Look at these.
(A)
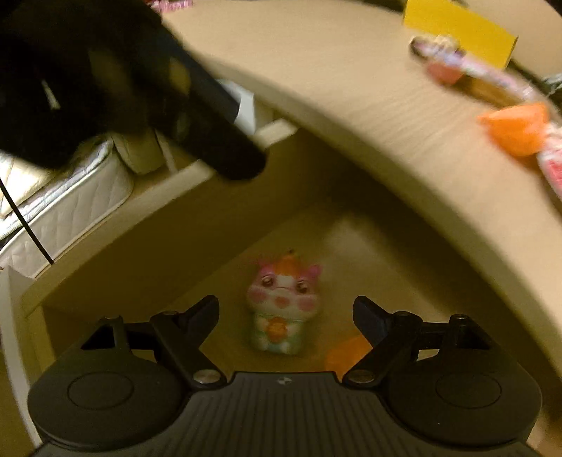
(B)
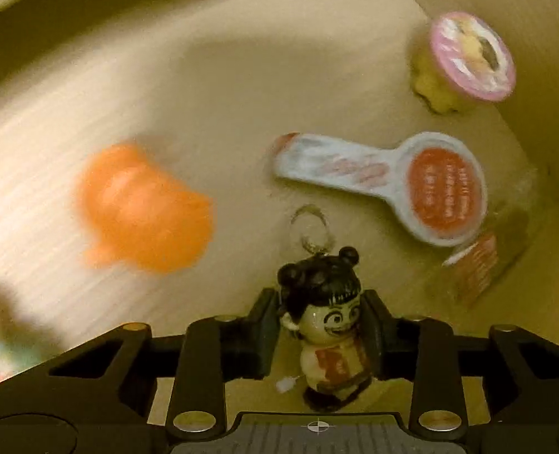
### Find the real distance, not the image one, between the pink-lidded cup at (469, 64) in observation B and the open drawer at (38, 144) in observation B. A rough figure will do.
21 centimeters

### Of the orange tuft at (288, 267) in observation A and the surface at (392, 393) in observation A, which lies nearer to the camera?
the surface at (392, 393) in observation A

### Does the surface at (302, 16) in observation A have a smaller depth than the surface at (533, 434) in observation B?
no

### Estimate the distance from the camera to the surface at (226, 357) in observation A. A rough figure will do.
18 centimeters

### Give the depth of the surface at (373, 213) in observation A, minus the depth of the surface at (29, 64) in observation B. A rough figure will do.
8 centimeters

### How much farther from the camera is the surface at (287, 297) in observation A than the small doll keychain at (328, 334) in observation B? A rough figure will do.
5 centimeters

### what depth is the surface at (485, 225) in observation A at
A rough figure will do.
11 centimeters

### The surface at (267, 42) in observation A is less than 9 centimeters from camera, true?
no

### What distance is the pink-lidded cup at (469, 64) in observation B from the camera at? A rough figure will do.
18 centimeters

